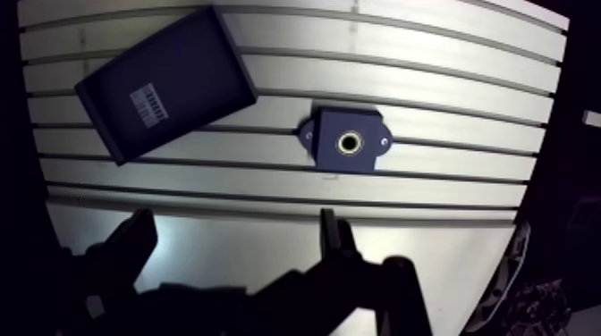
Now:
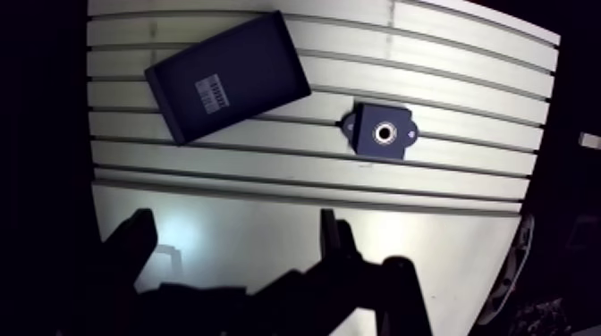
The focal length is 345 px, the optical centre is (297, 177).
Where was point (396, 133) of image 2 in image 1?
[364, 142]
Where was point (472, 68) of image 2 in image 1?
[460, 59]
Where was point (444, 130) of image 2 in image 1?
[424, 133]
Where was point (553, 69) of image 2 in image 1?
[559, 59]
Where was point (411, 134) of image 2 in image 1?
[384, 141]
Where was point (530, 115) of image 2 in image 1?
[530, 113]
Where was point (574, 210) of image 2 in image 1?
[576, 190]
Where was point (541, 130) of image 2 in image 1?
[543, 130]
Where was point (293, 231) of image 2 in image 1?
[253, 249]
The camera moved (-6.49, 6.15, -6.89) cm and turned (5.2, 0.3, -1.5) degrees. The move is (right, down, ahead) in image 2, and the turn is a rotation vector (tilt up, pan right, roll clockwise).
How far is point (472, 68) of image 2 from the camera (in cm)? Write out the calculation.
Match in image 1: (460, 59)
Lens distortion: too large to triangulate
Depth by eye: about 46.8 cm
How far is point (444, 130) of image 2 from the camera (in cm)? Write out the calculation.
Match in image 1: (424, 133)
Lens distortion: too large to triangulate
Depth by eye: about 50.6 cm
